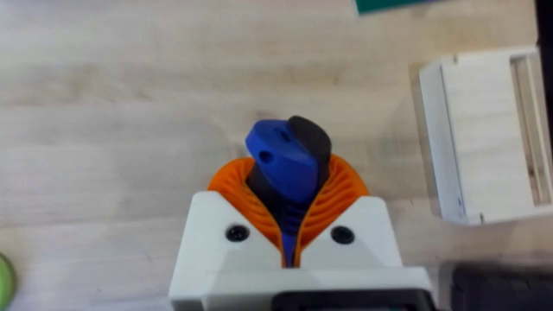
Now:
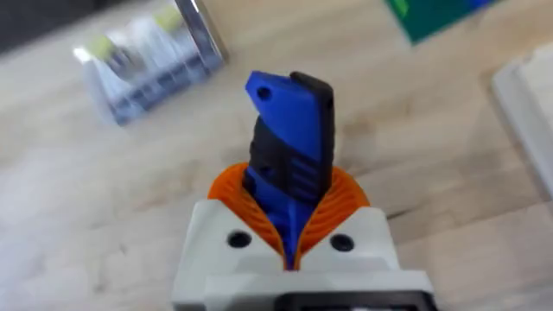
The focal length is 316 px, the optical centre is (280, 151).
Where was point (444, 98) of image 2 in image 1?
[373, 77]
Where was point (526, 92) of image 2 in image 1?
[444, 90]
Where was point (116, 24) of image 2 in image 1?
out of view
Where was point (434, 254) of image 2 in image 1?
hidden
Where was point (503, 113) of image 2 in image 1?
[420, 107]
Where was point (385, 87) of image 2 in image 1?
[322, 50]
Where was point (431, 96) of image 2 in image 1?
[362, 72]
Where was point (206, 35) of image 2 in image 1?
out of view
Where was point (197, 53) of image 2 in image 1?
out of view
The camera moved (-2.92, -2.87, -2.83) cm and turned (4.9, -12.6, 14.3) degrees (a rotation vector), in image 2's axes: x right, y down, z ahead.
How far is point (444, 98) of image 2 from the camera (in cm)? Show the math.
Same point in image 1: (373, 77)
Lens distortion: small
With the camera's turn undone = (373, 77) rotated by (-4.9, 12.6, -14.3) degrees = (431, 69)
Disparity in y = 69 - 98 = -29 px
Pixels from centre = 69 - 151 = -82 px
Depth = (focal length * move down - pixels from centre * move ahead) / disparity = (316 * (-2.87) - (-82) * (-2.83)) / (-29) = (-906.92 - 232.06) / (-29) = -1138.98 / (-29) = 39.3 cm
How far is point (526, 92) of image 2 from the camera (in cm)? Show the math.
Same point in image 1: (444, 90)
Lens distortion: small
With the camera's turn undone = (444, 90) rotated by (-4.9, 12.6, -14.3) degrees = (519, 58)
Disparity in y = 58 - 92 = -34 px
Pixels from centre = 58 - 151 = -93 px
Depth = (focal length * move down - pixels from centre * move ahead) / disparity = (316 * (-2.87) - (-93) * (-2.83)) / (-34) = (-906.92 - 263.19) / (-34) = -1170.11 / (-34) = 34.4 cm
